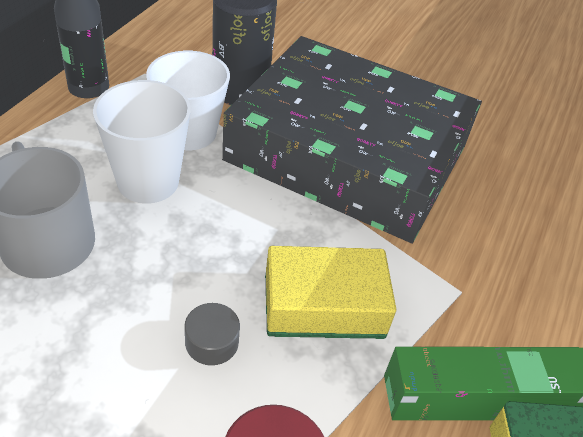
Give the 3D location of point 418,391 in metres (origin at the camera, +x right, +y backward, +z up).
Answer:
(0.089, -0.469, -0.121)

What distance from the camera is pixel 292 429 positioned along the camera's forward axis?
385 millimetres

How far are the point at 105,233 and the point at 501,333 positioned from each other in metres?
0.357

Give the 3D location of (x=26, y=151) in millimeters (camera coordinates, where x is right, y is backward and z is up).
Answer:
(-224, -548, 57)

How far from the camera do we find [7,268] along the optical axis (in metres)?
0.556

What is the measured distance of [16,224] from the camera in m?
0.502

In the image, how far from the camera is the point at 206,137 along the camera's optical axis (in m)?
0.672

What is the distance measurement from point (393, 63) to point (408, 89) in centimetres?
16.0

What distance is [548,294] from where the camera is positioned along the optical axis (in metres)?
0.601

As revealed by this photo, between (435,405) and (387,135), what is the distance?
0.256 metres

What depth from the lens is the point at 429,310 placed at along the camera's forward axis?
0.572 meters

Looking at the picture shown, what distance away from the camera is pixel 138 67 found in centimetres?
77.2

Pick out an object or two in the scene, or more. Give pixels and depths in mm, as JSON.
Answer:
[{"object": "sponge", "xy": [328, 292], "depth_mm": 523}, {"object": "cup", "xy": [195, 82], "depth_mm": 689}, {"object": "can", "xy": [243, 32], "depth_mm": 664}, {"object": "box", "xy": [350, 135], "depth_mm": 621}]

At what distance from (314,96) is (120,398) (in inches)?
13.41

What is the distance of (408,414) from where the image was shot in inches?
19.43
